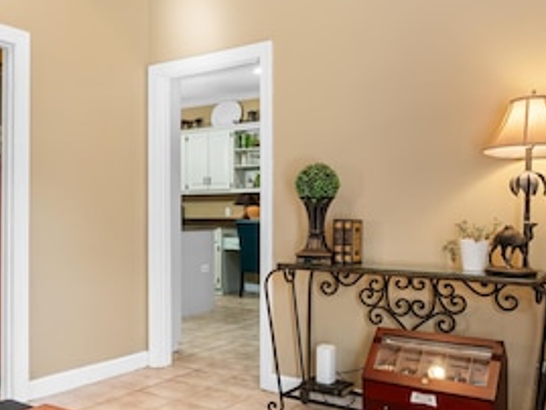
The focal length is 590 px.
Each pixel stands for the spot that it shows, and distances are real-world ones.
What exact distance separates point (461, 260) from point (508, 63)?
980 mm

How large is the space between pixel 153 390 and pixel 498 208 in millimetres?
2233

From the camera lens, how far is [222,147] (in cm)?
818

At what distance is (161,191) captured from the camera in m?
4.16

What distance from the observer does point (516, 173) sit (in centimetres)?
301

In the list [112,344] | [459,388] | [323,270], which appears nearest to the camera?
[459,388]

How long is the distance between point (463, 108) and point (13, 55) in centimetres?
249

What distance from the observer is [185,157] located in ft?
27.9

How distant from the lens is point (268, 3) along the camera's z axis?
12.1 feet

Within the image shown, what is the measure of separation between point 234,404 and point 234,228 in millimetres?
4462

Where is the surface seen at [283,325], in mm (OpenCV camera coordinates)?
(38, 744, 3687)

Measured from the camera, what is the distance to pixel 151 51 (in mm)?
4183

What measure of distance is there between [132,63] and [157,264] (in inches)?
56.8

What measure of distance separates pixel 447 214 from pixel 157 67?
222cm

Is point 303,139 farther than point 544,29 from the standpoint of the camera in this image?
Yes

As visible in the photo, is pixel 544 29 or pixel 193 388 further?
pixel 193 388

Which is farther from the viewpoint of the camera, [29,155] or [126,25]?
[126,25]

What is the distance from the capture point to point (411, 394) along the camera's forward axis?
2.79 m

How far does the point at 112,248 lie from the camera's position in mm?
3928

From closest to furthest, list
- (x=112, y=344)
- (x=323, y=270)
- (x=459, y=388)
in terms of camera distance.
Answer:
(x=459, y=388) < (x=323, y=270) < (x=112, y=344)

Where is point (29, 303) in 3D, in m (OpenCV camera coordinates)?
(-1.46, 0.58, 3.34)

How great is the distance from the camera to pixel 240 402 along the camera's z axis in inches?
136

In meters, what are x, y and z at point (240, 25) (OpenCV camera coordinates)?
(-0.23, -1.16, 3.81)
